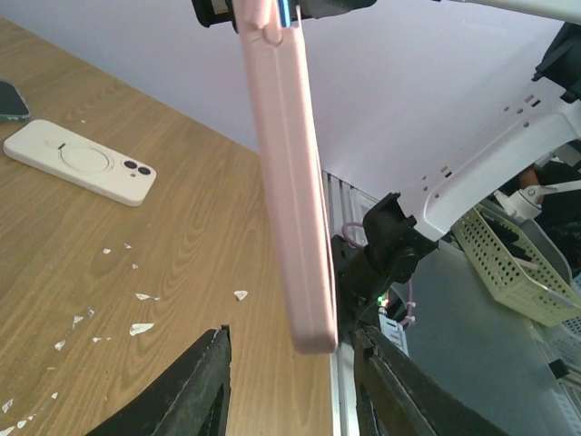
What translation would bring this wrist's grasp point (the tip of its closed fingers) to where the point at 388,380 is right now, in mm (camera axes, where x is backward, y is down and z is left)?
(29, -4, -18)

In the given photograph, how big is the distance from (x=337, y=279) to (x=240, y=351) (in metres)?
0.199

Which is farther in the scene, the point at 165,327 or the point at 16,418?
the point at 165,327

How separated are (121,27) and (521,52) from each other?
68.0 centimetres

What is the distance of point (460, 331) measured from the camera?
23.59 inches

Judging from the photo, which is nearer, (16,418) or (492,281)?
(16,418)

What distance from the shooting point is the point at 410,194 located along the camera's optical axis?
0.433m

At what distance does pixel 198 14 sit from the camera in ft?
0.599

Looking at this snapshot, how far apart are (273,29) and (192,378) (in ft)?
0.221

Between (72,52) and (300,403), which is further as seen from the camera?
(72,52)

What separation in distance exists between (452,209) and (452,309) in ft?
1.019

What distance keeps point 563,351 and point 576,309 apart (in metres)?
0.097

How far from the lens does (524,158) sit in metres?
0.361

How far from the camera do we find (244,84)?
0.647m

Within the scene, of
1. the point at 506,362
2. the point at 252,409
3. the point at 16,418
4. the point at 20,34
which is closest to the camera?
the point at 16,418

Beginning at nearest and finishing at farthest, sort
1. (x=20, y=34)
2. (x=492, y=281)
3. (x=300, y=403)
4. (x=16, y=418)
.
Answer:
1. (x=16, y=418)
2. (x=300, y=403)
3. (x=20, y=34)
4. (x=492, y=281)

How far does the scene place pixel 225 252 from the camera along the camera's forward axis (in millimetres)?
447

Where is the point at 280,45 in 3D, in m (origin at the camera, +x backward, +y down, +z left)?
(-0.066, -0.033, 0.002)

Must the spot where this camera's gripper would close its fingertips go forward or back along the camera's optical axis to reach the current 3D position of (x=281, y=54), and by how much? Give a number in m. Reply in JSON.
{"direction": "back", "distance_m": 0.028}

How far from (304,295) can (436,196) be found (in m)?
0.363

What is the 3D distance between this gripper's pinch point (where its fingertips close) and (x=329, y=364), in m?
0.340

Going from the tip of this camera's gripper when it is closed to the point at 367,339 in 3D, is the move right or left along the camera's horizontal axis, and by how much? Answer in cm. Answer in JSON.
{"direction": "right", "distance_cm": 1.8}

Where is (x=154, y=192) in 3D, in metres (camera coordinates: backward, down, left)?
(-0.456, -0.038, 0.173)

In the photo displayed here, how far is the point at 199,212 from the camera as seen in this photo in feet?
1.553

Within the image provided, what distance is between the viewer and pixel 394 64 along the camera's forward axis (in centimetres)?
62.2

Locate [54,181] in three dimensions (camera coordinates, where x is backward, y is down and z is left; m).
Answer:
(-0.385, -0.044, 0.257)

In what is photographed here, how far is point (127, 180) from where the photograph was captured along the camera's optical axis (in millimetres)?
429
